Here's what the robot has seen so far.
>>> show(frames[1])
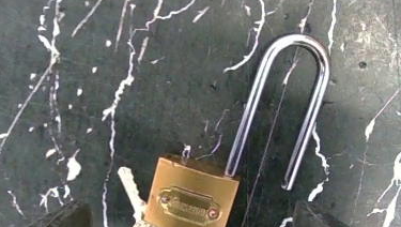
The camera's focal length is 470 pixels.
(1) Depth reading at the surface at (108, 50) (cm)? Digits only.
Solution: 17.4
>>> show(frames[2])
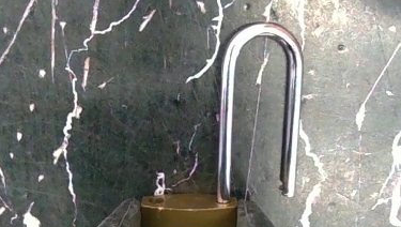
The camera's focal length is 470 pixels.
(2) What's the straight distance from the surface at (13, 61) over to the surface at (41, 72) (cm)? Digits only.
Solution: 0.9
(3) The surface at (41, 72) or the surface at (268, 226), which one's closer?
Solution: surface at (268, 226)
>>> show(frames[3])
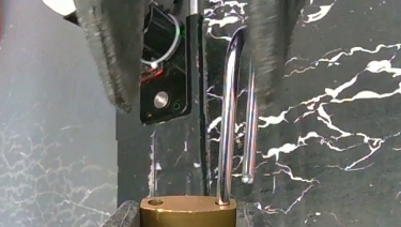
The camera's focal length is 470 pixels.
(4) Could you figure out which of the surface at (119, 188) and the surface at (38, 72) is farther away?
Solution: surface at (38, 72)
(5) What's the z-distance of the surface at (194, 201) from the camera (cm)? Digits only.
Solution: 14.8
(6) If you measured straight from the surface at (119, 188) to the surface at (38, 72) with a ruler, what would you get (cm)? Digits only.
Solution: 27.3
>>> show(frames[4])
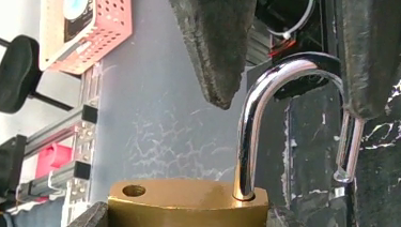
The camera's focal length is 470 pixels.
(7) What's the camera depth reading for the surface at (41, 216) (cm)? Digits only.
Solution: 98.2
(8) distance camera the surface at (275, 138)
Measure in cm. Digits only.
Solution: 50.5
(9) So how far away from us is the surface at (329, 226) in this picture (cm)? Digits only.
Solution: 42.2
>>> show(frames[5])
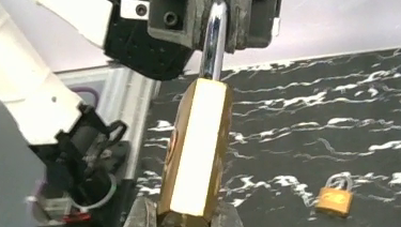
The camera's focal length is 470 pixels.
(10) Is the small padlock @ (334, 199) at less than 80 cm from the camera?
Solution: yep
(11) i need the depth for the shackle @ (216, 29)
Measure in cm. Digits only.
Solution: 15.1
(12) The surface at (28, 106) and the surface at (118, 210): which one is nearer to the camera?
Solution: surface at (28, 106)
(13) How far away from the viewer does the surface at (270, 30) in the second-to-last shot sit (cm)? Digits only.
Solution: 52.8
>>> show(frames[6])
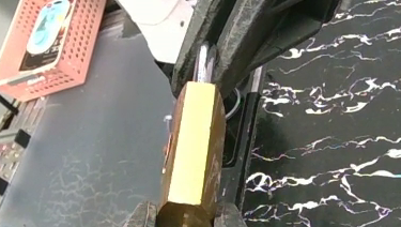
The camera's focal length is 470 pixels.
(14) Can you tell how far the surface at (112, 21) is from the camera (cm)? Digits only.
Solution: 105.5
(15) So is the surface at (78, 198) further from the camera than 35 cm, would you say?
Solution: yep
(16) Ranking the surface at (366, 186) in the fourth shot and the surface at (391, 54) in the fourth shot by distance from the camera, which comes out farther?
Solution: surface at (366, 186) in the fourth shot
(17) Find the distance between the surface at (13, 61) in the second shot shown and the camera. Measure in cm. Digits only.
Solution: 14.3
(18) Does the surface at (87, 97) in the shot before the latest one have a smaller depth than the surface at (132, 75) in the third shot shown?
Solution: nope
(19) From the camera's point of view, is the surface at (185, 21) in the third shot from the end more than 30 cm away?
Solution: nope
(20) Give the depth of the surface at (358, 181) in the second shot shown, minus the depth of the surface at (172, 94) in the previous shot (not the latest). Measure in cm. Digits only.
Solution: -63.1
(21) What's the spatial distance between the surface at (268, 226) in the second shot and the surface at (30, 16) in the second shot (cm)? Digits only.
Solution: 9.1
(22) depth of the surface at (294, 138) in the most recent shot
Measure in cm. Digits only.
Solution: 59.5
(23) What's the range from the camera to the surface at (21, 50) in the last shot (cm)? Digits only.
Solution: 105.9
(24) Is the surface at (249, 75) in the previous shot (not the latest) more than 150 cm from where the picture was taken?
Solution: nope
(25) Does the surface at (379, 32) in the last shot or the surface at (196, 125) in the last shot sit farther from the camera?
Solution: surface at (379, 32) in the last shot
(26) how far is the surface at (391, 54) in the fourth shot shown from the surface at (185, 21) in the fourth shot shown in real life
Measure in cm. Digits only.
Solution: 6.0
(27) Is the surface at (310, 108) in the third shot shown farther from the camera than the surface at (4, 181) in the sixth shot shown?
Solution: nope
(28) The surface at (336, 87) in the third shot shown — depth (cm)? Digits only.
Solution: 43.9
